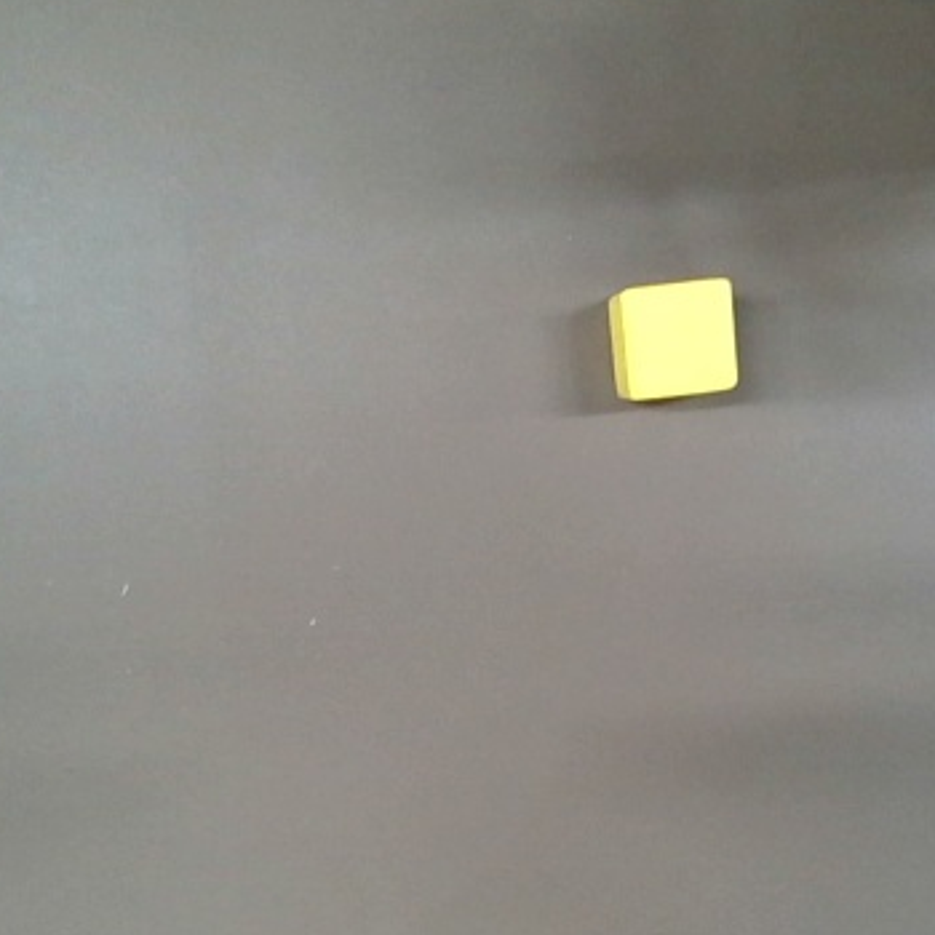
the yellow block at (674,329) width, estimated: 54 millimeters
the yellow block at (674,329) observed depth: 464 millimeters
